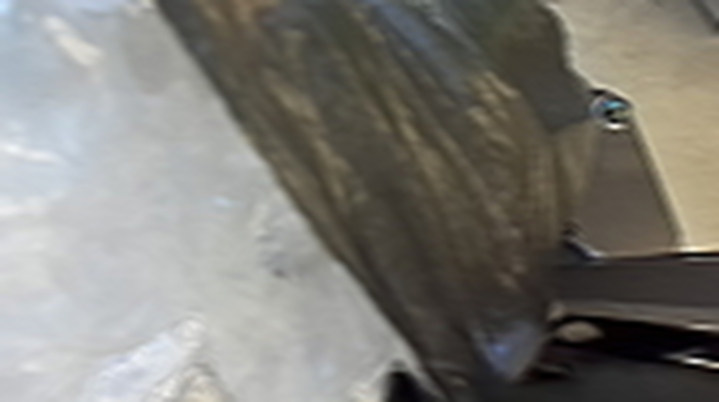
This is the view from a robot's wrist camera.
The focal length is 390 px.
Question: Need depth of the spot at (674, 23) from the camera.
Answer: 116.2 centimeters.

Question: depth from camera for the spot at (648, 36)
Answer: 113.8 centimeters.

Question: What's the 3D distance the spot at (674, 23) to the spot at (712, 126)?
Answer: 32.8 centimeters.

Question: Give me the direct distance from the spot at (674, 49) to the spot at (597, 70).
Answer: 27.7 centimeters.

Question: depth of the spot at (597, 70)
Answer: 109.3 centimeters.

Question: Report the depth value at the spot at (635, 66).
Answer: 111.5 centimeters.

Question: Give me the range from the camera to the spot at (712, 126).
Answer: 112.4 centimeters.

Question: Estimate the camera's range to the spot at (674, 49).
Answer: 114.5 centimeters.

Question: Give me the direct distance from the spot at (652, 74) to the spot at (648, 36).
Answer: 12.1 centimeters.

